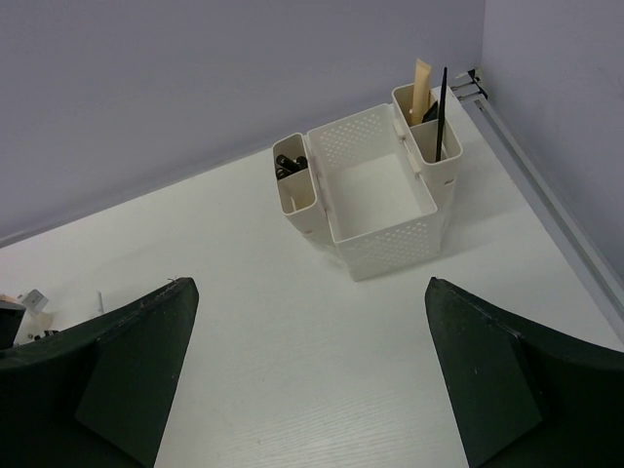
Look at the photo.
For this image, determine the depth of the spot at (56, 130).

Approx. 0.634 m

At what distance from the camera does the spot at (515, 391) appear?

Approx. 0.083 m

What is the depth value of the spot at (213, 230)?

Approx. 0.633 m

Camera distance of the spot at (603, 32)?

Approx. 0.378 m

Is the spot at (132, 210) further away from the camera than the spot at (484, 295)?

Yes

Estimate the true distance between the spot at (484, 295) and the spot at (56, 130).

Approx. 0.699 m

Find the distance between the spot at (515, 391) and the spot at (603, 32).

Approx. 0.451 m

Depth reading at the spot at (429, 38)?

Approx. 0.616 m

